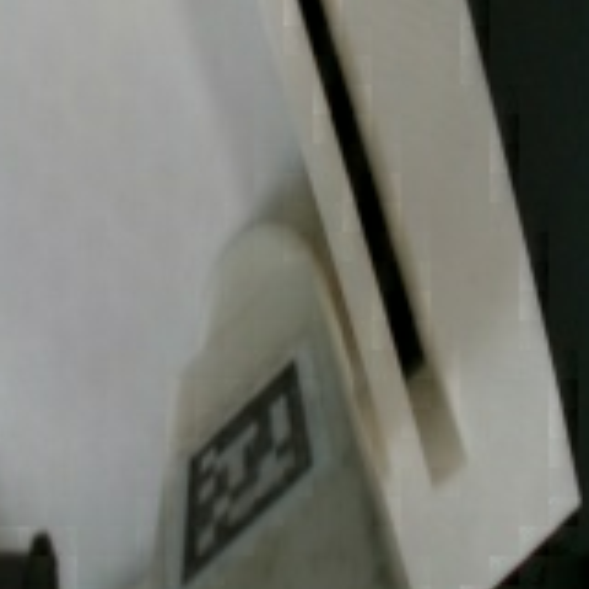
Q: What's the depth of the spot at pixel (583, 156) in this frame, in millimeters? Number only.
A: 144
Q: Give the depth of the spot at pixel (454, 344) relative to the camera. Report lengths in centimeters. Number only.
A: 11.8
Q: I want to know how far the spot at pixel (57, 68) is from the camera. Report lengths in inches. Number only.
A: 4.9
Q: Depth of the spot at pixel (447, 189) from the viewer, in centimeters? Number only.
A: 11.2
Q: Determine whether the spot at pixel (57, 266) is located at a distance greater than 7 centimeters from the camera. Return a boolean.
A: True
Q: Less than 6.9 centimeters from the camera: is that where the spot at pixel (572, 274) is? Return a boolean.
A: False
